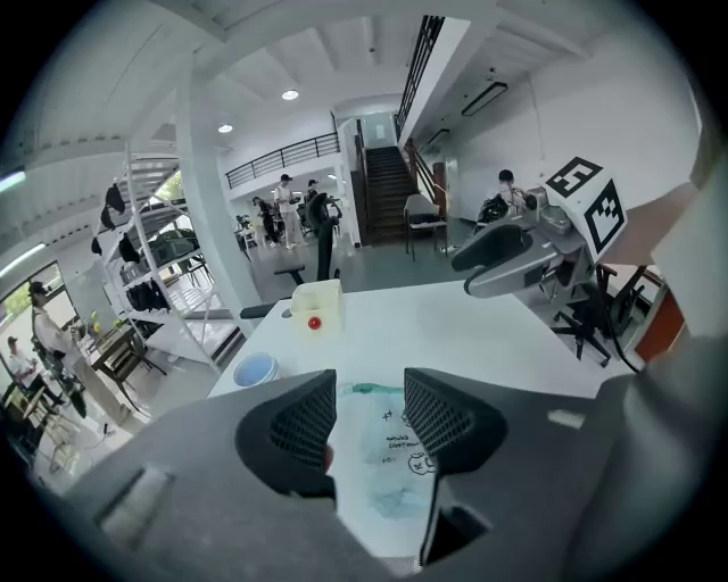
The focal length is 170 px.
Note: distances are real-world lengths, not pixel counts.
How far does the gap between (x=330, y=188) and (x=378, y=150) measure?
195.9 cm

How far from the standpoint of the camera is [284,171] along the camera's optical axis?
3170mm

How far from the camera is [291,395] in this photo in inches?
2.38

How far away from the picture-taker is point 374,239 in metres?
3.053

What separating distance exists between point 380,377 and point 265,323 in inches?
16.04

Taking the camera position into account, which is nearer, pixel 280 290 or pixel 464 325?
pixel 464 325

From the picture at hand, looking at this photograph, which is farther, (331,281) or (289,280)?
(289,280)

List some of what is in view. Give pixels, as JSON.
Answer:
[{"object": "pouch", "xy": [391, 454]}]

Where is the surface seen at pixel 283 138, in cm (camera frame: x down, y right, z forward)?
(-324.5, -176.8, 282.5)

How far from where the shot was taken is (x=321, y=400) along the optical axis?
75 mm

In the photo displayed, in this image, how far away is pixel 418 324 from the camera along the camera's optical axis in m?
0.400

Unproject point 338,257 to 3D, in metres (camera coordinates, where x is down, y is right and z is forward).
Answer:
(-0.460, -0.421, 2.691)

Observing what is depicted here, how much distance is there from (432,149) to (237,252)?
4.949m

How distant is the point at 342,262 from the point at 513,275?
94.53 inches

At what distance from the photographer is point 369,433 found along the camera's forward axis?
194mm

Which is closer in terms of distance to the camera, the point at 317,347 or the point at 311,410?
the point at 311,410

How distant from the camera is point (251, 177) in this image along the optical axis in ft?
10.219

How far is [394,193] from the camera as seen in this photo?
3424 millimetres
